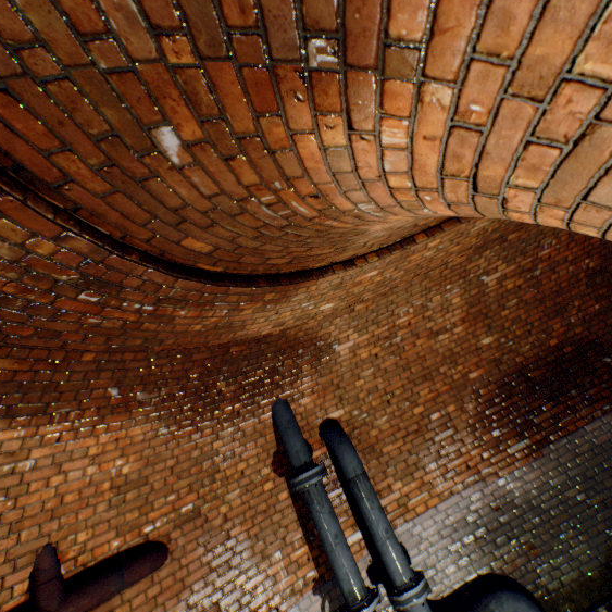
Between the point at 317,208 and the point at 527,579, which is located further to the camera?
the point at 527,579

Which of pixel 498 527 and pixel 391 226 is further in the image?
pixel 498 527

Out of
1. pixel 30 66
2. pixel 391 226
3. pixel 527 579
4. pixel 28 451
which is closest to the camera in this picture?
pixel 30 66

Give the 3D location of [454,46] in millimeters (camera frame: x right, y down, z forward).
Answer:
(310, -539, 712)

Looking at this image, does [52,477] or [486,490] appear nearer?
[52,477]

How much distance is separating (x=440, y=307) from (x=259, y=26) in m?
4.16

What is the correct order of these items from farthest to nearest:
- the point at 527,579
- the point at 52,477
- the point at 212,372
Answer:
the point at 527,579 → the point at 212,372 → the point at 52,477

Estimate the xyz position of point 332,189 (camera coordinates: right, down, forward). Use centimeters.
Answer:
(10, -45, 136)

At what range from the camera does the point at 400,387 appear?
4745mm

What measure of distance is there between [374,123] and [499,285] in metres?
4.33

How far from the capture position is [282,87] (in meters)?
0.94

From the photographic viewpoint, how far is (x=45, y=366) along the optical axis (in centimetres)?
227

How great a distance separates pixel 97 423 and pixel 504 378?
16.3ft

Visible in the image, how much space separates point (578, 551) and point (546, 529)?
0.41m

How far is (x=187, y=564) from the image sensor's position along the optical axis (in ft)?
11.8

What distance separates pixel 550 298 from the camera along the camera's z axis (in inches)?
190

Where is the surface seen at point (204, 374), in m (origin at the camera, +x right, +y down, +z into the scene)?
(-0.98, 0.66, 3.41)

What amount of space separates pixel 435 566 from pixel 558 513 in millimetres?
1742

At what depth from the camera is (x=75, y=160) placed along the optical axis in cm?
124

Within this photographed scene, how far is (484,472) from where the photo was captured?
462cm

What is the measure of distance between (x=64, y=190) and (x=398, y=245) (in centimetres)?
236

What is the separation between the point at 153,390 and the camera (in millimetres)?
3117

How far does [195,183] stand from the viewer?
139 centimetres
